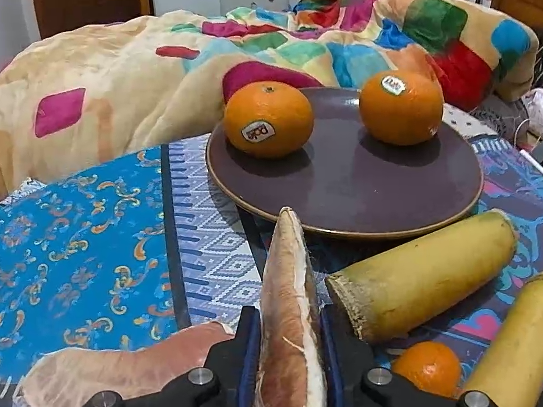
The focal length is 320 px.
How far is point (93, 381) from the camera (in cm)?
10.0
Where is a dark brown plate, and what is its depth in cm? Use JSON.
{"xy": [346, 183], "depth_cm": 20.3}
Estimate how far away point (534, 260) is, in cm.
16.6
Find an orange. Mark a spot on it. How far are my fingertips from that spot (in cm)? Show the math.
Where the fingertips would meet: at (290, 318), depth ≈ 13.1 cm
Orange: at (268, 118), depth ≈ 18.7 cm
Forward = object depth - fingertip depth = 18.7 - 13.1 = 5.6 cm
Right of the fingertips ≈ -1.4 cm
Down from the fingertips ≈ -10.6 cm
Distance = √(forward² + right² + down²) = √(5.6² + (-1.4)² + (-10.6)²) = 12.1 cm
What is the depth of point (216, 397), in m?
0.074
